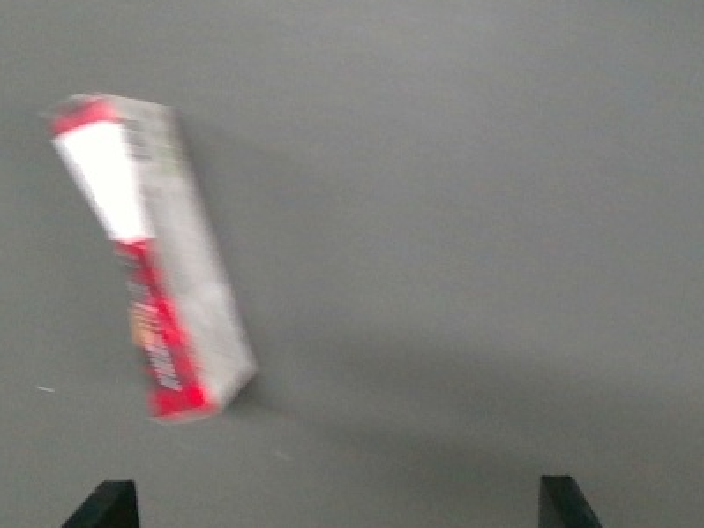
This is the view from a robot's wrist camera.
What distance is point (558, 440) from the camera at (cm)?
52.0 cm
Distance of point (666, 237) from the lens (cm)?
48.5 cm
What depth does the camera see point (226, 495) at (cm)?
56.8 cm
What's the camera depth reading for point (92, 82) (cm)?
53.0 cm
